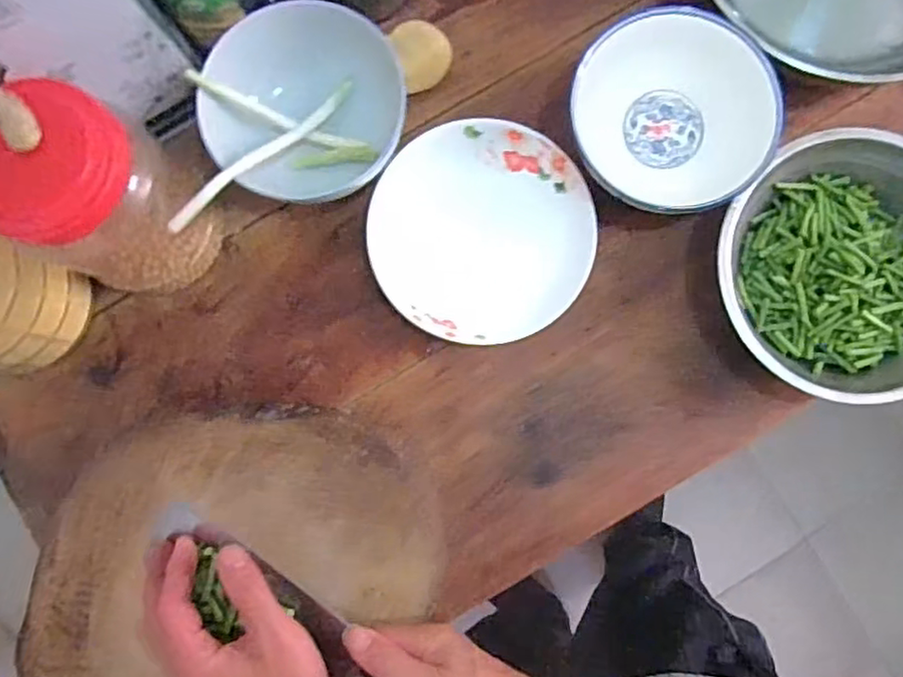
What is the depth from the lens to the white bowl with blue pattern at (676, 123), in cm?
57.4
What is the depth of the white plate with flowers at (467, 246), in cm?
59.4
